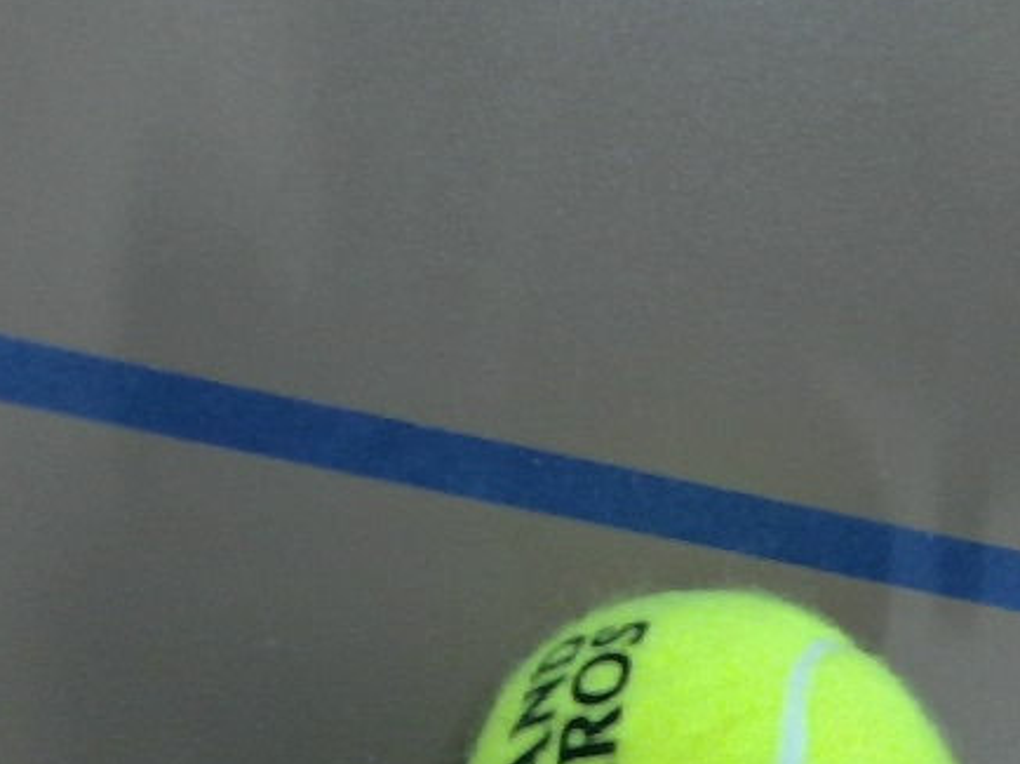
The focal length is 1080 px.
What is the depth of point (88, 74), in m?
0.164
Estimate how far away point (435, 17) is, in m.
0.168
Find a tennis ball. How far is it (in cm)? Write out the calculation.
Location: (689, 701)
Edges: (497, 701), (915, 701)
Apparent span = 915 - 497 = 418 px
Actual span ~ 5.4 cm
Distance = focal length * actual span / apparent span = 1080 * 5.4 / 418 = 14.0 cm
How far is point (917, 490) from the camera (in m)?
0.178
